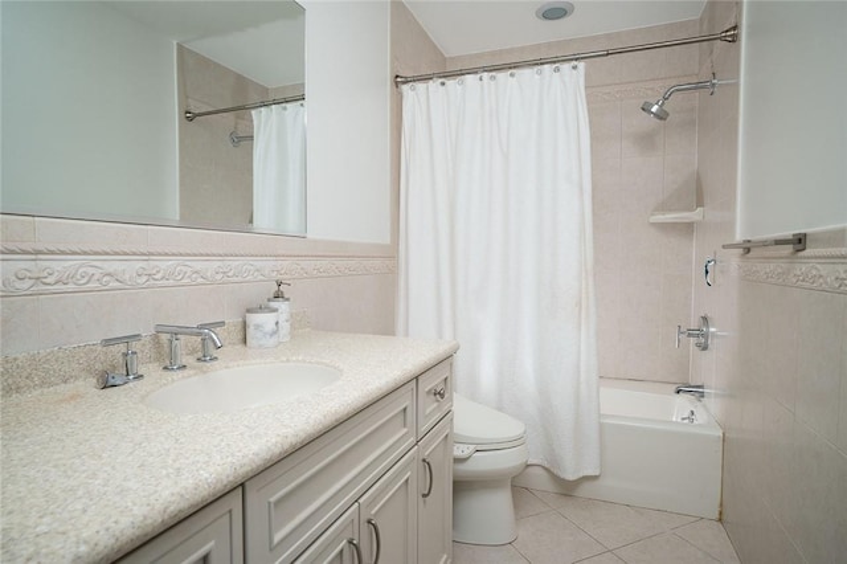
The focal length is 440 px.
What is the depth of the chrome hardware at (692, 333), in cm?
212.7
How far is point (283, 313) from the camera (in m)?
1.29
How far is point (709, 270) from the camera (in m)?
2.08
